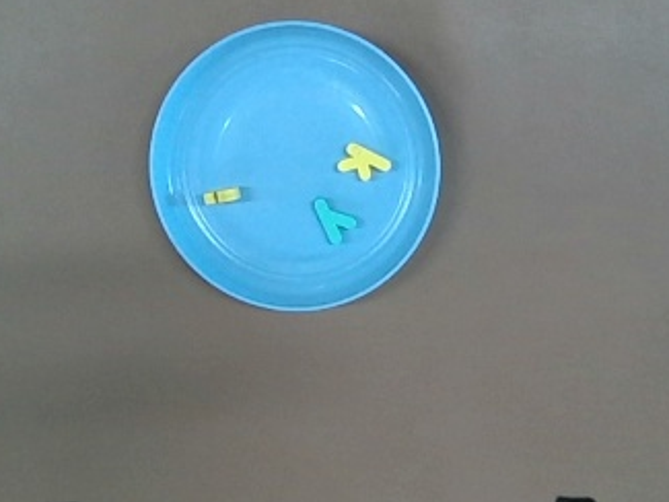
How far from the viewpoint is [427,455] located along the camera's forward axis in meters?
0.599

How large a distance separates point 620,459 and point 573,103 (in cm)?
26.8

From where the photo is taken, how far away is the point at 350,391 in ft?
1.945

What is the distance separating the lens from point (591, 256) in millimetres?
568

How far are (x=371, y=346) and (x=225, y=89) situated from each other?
0.692ft

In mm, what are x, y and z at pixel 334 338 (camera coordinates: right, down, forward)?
(1, 63, 586)

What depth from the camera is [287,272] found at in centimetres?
57.1

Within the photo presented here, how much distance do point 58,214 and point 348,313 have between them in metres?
0.219

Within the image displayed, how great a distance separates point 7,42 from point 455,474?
17.63 inches

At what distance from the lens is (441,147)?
0.559 m

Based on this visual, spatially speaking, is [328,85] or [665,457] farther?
[665,457]

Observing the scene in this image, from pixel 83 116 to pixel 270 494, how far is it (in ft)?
1.014

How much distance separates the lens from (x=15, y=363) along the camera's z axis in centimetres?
59.8

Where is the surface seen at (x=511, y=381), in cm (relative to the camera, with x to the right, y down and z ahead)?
(13.1, 9.6, 58.7)

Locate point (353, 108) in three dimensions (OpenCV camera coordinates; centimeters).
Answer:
(1.3, -9.9, 54.9)

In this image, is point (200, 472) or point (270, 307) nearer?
point (270, 307)

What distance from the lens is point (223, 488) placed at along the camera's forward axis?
61.0cm

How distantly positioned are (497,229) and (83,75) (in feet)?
1.019

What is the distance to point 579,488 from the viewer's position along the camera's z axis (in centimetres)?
59.9

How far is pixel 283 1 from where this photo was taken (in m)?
0.544

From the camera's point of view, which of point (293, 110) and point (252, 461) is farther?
point (252, 461)
